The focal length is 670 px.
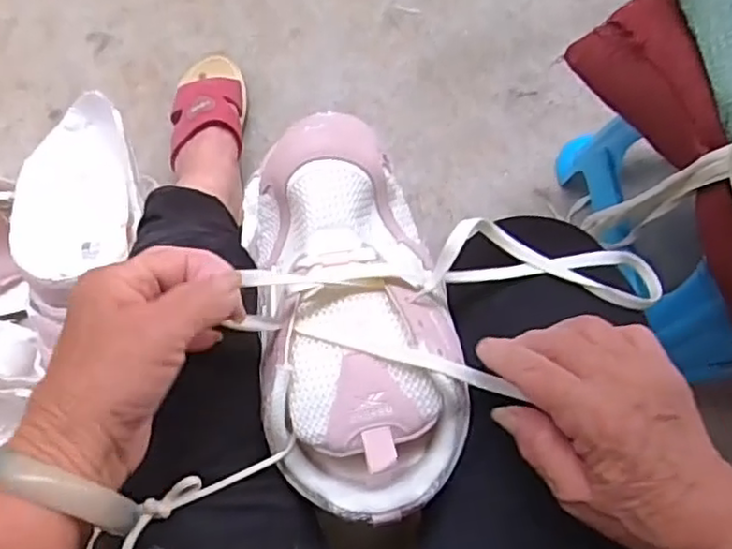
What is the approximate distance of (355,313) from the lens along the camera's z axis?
0.372 metres

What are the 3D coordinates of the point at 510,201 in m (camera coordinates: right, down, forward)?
(0.175, -0.088, 0.814)

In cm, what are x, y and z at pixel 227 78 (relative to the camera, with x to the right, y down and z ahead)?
(-16.7, -23.7, 81.2)

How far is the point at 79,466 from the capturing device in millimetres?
251

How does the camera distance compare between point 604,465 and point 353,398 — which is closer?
point 604,465

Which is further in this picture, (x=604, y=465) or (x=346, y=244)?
(x=346, y=244)

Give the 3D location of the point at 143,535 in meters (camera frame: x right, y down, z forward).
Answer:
(-0.111, 0.130, 0.336)

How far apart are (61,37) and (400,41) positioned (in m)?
0.431

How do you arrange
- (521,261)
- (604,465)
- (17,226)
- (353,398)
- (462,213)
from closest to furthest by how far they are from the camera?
(604,465) → (353,398) → (521,261) → (17,226) → (462,213)

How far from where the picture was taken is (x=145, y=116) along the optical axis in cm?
81.0

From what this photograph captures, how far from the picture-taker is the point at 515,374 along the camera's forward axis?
1.026ft

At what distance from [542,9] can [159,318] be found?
781 millimetres

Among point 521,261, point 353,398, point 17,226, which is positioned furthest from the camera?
point 17,226

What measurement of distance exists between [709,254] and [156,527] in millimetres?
432

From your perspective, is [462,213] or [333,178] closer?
[333,178]

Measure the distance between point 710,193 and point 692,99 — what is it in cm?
7.3

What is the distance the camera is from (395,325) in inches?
14.31

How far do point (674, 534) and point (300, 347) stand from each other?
0.194m

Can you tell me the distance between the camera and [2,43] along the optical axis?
85.3 cm

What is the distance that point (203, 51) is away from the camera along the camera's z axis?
2.784 ft

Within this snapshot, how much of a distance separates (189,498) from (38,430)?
114 millimetres

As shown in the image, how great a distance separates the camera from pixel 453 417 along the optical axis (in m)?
0.365

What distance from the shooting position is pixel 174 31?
0.851 m
